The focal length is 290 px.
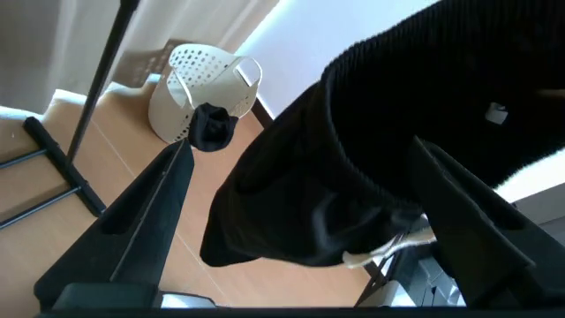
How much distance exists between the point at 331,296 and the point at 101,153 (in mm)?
1249

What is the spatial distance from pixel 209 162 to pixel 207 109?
344 millimetres

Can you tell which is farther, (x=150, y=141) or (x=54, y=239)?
(x=150, y=141)

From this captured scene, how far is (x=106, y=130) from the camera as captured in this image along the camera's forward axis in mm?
1112

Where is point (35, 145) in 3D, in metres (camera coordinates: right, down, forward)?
(-0.802, -0.044, 0.933)

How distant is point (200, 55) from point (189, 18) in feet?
0.70

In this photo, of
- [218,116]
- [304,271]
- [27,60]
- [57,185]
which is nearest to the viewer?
[27,60]

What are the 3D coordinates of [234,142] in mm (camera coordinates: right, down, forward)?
(-243, -86, 1519)

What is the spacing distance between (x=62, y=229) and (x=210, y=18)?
3.028 ft

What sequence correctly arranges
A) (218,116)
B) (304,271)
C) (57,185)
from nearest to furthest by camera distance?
(57,185), (218,116), (304,271)

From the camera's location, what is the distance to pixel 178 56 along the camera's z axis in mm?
1190

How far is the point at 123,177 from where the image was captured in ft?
3.53

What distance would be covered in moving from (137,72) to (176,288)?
33.44 inches

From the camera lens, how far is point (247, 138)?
5.238ft

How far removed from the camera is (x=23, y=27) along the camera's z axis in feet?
2.18

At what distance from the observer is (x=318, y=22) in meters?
1.36

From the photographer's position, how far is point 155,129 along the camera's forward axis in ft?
4.01

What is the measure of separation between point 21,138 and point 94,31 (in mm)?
433

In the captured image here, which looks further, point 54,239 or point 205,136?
point 205,136

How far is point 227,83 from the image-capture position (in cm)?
139.6

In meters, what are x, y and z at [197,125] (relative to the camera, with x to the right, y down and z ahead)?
(-0.310, -0.123, 1.073)

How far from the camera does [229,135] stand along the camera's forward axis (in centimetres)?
117.5
